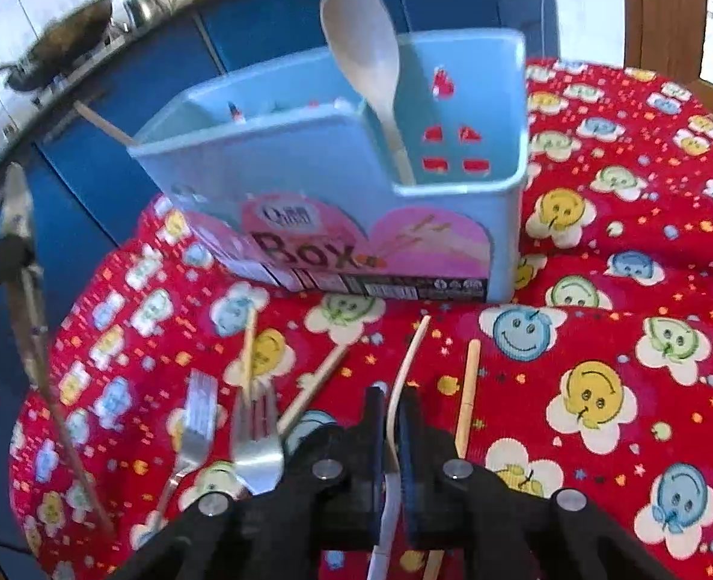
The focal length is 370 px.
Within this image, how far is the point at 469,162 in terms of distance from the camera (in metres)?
0.171

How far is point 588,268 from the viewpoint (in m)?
0.176

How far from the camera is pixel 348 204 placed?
13.7 centimetres

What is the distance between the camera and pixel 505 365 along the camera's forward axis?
144 mm

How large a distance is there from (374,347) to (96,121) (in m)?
0.187

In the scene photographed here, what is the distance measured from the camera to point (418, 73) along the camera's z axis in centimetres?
14.1

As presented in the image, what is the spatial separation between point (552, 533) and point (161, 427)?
0.668 ft

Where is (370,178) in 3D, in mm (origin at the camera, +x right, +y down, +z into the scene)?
(4, -38, 123)

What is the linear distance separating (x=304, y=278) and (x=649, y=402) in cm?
18.0

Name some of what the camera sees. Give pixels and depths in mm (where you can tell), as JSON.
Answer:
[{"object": "white fork", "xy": [407, 367]}, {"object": "desk", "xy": [686, 367], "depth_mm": 108}]

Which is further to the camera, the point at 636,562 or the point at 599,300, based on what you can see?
the point at 599,300

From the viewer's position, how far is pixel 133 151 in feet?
0.521

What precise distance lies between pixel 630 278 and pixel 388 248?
13.4 cm

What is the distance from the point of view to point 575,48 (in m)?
1.029

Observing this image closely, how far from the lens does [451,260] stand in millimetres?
152

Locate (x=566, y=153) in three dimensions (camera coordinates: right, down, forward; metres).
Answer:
(0.140, -0.095, 0.210)

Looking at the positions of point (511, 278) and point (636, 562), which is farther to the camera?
point (511, 278)

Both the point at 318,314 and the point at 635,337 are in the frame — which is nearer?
the point at 635,337
